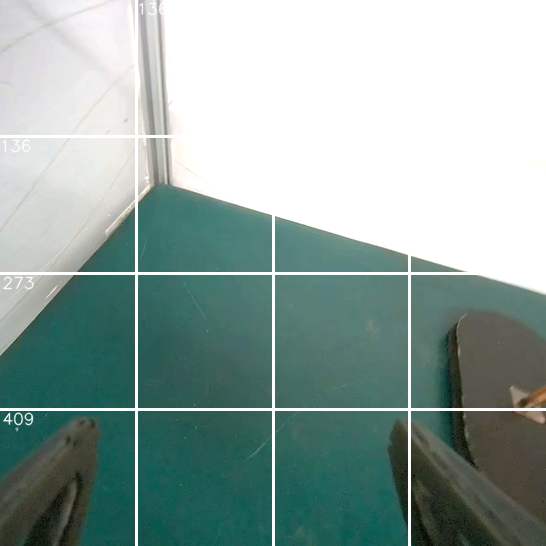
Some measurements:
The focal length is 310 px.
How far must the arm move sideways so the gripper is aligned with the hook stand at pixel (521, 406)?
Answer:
0.253 meters right
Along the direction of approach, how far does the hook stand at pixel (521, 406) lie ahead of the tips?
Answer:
0.132 meters
